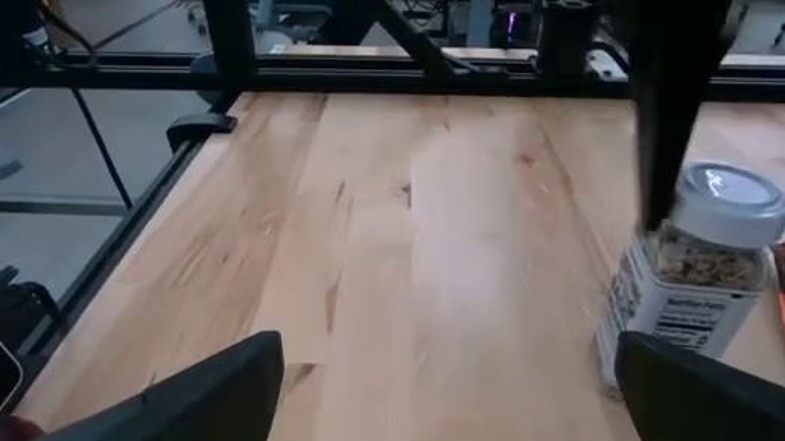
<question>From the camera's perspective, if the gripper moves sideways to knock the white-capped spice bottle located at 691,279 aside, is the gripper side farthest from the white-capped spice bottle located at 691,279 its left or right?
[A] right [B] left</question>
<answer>B</answer>
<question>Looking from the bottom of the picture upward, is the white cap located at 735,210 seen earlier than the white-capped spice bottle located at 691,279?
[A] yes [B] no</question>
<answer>B</answer>
